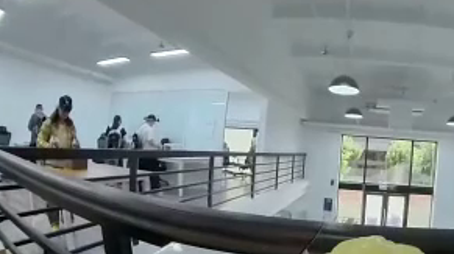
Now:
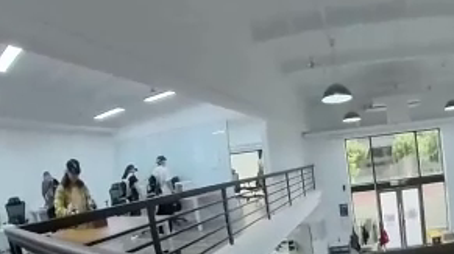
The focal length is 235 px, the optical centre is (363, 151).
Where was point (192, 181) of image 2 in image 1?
[182, 144]
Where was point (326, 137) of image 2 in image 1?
[324, 129]
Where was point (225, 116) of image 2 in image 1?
[228, 87]
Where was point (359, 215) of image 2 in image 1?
[342, 213]
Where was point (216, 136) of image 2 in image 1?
[214, 106]
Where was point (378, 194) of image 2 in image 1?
[365, 195]
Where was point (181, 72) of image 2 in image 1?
[196, 31]
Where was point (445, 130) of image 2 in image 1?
[442, 144]
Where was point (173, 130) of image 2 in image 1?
[174, 91]
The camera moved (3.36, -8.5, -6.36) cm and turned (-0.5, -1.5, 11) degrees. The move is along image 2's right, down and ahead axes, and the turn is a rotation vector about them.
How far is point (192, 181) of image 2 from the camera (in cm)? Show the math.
In image 1: (182, 144)
Lens distortion: too large to triangulate
Depth by eye ≈ 461.8 cm
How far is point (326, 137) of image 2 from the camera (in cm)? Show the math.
In image 1: (324, 129)
Lens distortion: small
With the camera's turn undone = (324, 129) rotated by (0.5, 1.5, -11) degrees = (327, 134)
Disparity in y = 134 - 137 = -3 px, too small to triangulate
Depth by eye ≈ 740.2 cm
